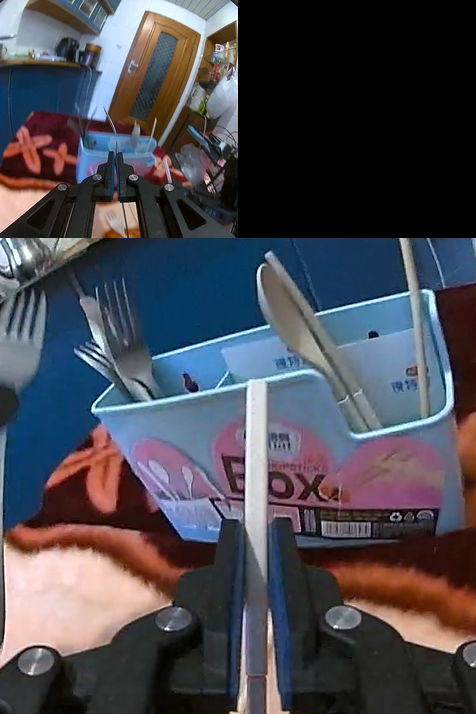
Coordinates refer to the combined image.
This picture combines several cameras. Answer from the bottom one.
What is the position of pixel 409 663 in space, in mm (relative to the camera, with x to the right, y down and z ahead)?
(30, 34, 72)

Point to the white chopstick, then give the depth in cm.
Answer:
(256, 452), 13.4 cm

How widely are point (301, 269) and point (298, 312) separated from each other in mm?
823

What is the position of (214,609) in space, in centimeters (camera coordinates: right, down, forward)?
(-0.5, 2.7, 8.9)

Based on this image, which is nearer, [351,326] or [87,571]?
[351,326]

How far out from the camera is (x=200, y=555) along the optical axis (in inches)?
11.06

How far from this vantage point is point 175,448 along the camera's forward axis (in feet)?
0.77

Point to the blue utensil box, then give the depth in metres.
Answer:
[323,488], 0.217 metres

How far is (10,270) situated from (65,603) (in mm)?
1055

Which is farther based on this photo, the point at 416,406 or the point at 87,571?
the point at 87,571

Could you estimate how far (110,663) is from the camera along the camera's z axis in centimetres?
7.2

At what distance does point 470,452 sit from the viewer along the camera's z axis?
246 mm

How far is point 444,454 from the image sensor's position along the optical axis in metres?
0.19

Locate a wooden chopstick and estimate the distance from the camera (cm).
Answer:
[410,276], 18.7 cm

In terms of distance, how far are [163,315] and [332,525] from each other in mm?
694

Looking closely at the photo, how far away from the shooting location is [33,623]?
28.9 cm

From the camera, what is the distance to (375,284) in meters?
1.07

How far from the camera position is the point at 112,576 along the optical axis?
0.30 m

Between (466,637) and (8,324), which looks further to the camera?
(8,324)
